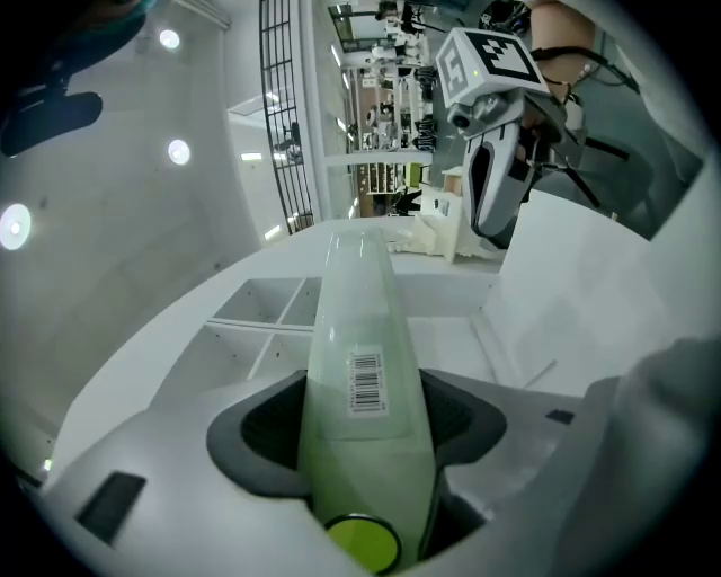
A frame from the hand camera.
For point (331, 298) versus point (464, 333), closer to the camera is point (331, 298).
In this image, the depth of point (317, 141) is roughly 301.2cm.
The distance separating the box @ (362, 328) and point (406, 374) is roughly 3.9cm.
